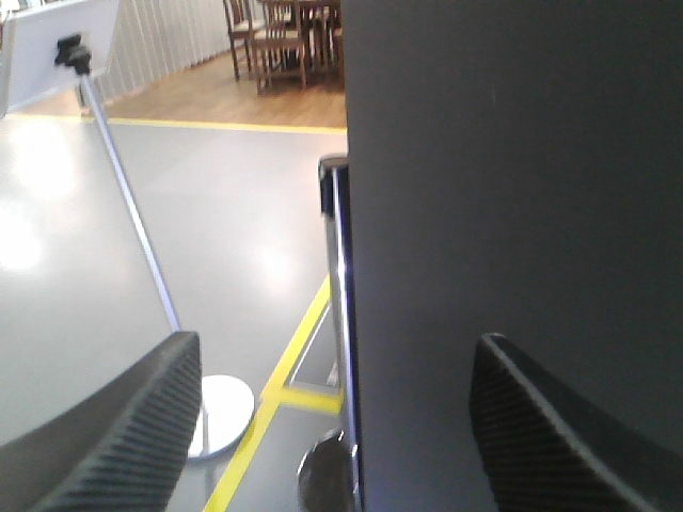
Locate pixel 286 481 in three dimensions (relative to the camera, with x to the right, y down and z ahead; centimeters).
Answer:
(-13.5, 60.9, 131.6)

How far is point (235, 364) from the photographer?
5.736 feet

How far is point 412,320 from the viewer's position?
1.731 ft

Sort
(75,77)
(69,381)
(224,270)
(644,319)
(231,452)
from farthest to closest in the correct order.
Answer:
1. (224,270)
2. (69,381)
3. (231,452)
4. (75,77)
5. (644,319)

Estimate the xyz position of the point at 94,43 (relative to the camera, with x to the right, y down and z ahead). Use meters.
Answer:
(-0.485, -0.384, 1.041)

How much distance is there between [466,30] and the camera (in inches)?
15.36

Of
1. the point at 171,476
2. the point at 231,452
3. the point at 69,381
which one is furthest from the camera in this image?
the point at 69,381

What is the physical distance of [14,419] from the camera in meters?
1.612

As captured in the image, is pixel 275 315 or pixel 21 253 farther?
pixel 21 253

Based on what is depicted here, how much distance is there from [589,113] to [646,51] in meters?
0.053

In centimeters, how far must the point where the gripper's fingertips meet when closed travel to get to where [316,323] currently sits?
178.9

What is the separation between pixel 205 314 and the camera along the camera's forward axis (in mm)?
2020

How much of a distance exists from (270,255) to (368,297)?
6.181 feet

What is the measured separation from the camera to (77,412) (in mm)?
80

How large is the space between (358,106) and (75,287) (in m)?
2.187

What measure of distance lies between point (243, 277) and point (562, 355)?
1839 millimetres

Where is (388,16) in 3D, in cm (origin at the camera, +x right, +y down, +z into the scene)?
(3.7, -16.9, 40.2)

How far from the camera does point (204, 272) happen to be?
230.3 centimetres

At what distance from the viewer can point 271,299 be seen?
6.781 feet

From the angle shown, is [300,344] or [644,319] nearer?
[644,319]

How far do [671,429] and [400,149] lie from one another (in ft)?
1.224

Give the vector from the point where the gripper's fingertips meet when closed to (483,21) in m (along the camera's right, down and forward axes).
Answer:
(0.104, -0.187, 0.264)

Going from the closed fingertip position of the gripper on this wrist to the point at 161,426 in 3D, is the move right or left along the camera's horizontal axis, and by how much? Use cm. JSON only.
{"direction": "left", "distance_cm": 3.1}

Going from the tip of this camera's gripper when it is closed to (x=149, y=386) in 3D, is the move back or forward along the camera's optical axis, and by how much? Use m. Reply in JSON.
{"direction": "back", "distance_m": 0.031}

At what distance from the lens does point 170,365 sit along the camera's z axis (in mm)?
96

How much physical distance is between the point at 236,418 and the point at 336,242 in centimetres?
79.5

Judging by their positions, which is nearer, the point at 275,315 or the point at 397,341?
the point at 397,341
